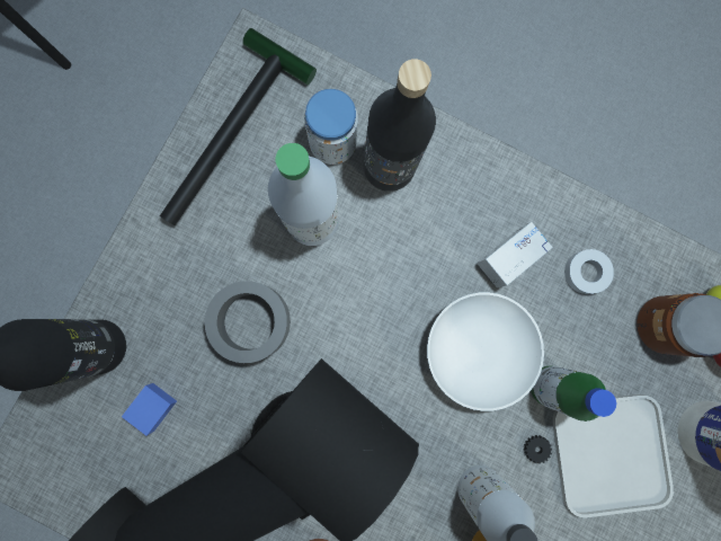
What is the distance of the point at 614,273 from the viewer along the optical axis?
0.81 m

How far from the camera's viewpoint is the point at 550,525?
772 millimetres

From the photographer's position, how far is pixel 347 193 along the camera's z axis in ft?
2.65

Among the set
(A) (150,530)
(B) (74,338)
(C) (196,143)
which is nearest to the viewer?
(A) (150,530)

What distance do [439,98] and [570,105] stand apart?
1.266ft

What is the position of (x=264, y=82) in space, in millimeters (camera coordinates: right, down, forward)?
(-137, -267, 793)

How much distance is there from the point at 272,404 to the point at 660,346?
53.0 centimetres

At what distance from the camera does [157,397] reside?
0.74m

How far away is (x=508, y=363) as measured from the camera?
783 mm

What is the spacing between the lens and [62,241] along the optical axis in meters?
1.57

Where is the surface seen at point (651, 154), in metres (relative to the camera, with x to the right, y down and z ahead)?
(0.852, -0.338, 1.633)

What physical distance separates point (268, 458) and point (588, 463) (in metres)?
0.54

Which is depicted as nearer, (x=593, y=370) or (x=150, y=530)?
(x=150, y=530)

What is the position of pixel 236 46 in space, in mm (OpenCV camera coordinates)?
(-183, -329, 821)

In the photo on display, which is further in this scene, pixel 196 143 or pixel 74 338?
pixel 196 143

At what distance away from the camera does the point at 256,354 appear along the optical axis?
73.5 centimetres

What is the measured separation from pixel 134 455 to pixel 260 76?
0.56m

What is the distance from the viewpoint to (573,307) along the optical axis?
0.80 m

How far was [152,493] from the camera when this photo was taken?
0.76 meters

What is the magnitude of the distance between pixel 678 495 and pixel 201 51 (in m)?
1.56

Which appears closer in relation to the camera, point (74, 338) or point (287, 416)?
point (287, 416)

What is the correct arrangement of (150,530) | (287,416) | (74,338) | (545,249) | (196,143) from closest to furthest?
(287,416) < (150,530) < (74,338) < (545,249) < (196,143)

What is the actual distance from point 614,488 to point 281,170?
64.0 cm
